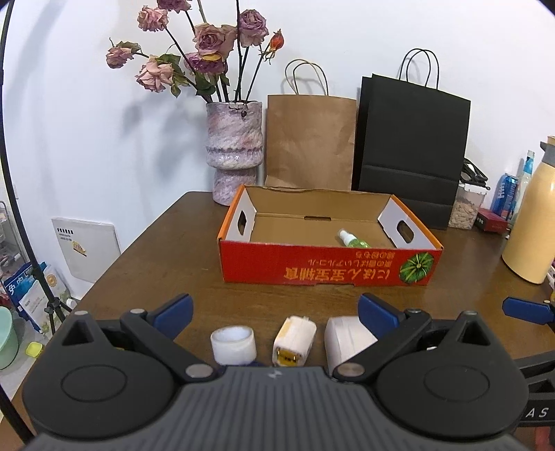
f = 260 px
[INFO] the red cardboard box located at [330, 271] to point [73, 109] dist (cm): 94.8
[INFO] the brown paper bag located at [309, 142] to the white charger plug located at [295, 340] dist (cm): 44.3
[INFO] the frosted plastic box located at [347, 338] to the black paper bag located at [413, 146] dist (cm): 44.2
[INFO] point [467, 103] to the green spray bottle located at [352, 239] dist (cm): 42.4
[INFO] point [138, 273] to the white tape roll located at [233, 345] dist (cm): 22.7
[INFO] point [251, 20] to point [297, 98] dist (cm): 21.9
